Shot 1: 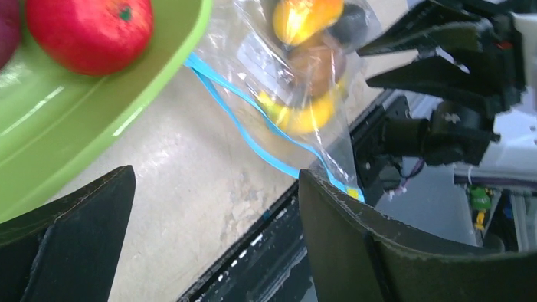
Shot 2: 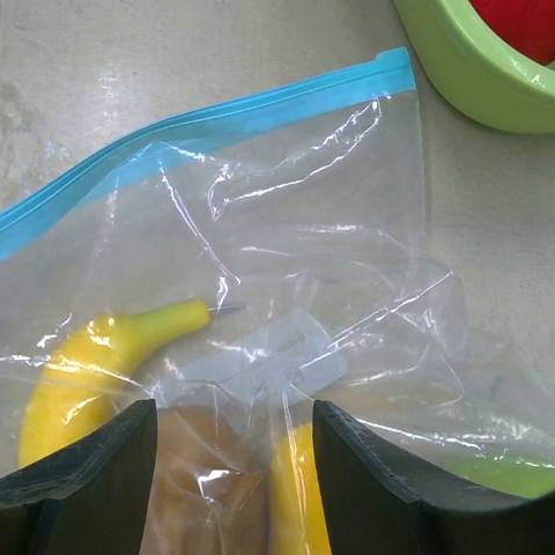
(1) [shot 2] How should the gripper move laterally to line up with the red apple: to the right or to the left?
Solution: right
